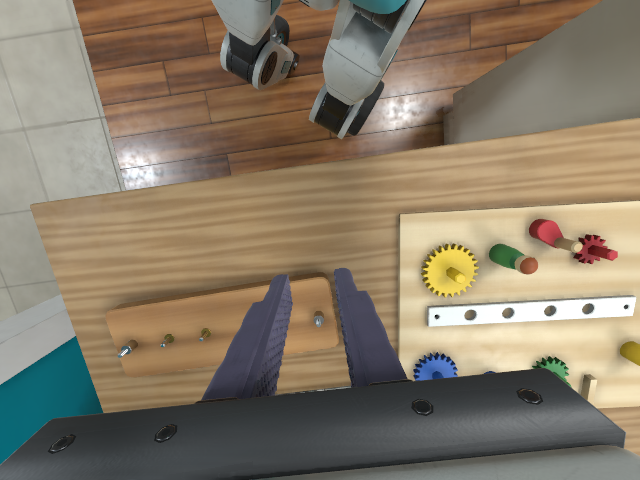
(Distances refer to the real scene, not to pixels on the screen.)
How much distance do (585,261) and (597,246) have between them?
2.5 centimetres

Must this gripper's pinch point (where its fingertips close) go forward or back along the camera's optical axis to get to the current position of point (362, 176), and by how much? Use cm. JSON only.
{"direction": "forward", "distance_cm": 17.5}

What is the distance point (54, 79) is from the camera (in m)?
1.136

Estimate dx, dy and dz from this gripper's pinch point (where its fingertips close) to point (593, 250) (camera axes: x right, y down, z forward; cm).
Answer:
(36.8, -2.0, 17.0)

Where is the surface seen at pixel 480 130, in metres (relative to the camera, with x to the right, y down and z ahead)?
(0.522, -0.356, 0.920)

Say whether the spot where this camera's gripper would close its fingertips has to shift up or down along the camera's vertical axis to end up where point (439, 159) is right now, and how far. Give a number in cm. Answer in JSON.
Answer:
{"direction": "up", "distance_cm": 14.1}

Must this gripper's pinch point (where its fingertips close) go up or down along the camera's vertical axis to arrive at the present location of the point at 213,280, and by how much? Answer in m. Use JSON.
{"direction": "down", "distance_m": 0.025}

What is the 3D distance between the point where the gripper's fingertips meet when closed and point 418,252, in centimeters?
23.8

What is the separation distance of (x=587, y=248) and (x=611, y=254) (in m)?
0.028

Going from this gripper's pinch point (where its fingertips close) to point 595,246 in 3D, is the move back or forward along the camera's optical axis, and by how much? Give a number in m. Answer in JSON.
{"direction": "forward", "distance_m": 0.172}

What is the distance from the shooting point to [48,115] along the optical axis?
116.5 cm

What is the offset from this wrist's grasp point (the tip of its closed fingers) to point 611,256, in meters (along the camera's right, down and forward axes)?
(0.372, -0.013, 0.152)

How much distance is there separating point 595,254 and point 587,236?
0.088 ft

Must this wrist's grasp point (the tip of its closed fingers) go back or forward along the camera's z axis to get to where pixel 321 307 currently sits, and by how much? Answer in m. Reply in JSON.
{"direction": "forward", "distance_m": 0.189}

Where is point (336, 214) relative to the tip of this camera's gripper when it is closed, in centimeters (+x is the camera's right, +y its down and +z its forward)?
(2.8, -6.9, 18.6)

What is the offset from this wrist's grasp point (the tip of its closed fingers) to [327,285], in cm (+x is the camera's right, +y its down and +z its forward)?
(1.5, 2.8, 18.2)

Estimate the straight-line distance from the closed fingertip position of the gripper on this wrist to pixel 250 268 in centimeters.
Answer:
22.4

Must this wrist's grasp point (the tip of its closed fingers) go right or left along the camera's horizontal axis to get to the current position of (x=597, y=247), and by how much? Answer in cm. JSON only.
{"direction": "right", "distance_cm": 37.2}

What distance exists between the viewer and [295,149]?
3.921 ft

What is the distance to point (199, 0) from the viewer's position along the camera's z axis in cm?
107.8
